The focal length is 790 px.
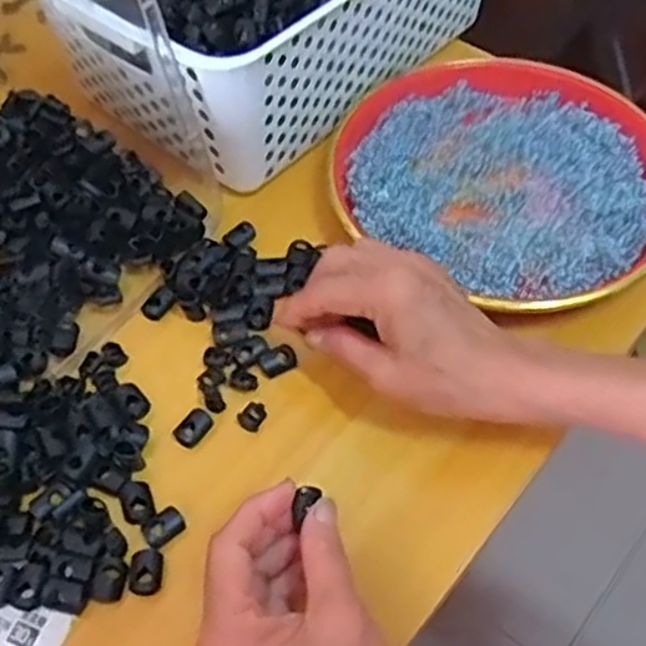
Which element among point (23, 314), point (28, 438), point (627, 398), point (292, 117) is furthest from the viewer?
point (292, 117)

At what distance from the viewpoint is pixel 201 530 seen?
40.3 centimetres

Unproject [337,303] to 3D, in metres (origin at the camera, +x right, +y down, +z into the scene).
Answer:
(0.007, -0.009, 0.390)

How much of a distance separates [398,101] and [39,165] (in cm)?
24.2

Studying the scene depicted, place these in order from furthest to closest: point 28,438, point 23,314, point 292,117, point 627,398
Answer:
point 292,117
point 23,314
point 28,438
point 627,398

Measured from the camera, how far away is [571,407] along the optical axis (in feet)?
1.212

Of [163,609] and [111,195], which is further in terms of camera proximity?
[111,195]

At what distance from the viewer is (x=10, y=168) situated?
0.494 metres

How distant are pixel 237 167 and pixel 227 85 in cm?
7.0

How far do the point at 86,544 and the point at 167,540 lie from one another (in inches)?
1.49

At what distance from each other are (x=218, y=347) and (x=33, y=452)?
0.370ft

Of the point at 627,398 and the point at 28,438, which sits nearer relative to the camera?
the point at 627,398

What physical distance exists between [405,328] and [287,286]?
0.127 metres

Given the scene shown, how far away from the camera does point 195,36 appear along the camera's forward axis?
51.0 cm

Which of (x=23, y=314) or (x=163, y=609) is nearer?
(x=163, y=609)

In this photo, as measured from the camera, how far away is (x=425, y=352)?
1.207 ft

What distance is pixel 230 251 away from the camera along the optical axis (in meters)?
0.491

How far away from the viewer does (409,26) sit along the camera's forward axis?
0.553 m

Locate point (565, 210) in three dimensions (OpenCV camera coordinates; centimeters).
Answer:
(15.4, -7.2, 50.0)

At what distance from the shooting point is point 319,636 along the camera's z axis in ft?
1.003

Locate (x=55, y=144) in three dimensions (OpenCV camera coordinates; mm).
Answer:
(-163, -109, 493)

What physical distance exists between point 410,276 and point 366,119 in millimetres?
209

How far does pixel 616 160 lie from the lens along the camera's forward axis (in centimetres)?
52.1
